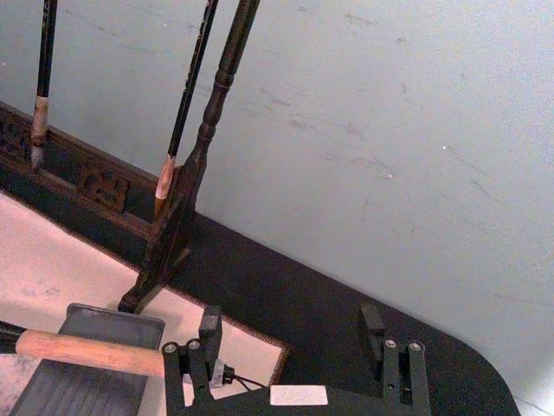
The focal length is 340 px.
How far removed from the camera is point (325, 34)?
0.363 meters

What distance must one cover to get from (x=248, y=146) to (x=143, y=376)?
0.969ft

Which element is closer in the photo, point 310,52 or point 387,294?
point 310,52

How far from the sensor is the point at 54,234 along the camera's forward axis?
0.339 metres

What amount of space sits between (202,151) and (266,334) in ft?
0.586

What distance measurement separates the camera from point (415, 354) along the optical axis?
13.1cm

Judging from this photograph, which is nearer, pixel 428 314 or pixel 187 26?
pixel 187 26

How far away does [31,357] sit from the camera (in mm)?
233

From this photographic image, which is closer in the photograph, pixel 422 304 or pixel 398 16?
pixel 398 16

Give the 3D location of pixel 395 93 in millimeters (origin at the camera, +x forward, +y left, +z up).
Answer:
(364, -129, 124)

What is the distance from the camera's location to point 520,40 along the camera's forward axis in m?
0.319

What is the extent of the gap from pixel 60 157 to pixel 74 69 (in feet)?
0.549

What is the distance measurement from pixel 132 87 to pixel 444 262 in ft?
1.492

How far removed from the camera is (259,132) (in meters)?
0.420

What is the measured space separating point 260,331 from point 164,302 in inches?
3.73

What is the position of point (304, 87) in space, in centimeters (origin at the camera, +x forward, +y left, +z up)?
(38.8, -3.3, 13.7)

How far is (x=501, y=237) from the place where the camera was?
38.4 centimetres

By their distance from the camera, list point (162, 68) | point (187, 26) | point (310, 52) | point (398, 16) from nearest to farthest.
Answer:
point (398, 16) < point (310, 52) < point (187, 26) < point (162, 68)

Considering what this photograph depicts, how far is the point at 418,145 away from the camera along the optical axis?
375 mm

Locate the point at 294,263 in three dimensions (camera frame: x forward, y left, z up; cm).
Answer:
(45.0, -2.6, -7.2)

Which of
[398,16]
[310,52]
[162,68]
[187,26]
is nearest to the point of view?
[398,16]

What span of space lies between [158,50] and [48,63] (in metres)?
0.178

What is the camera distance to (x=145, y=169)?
485 mm
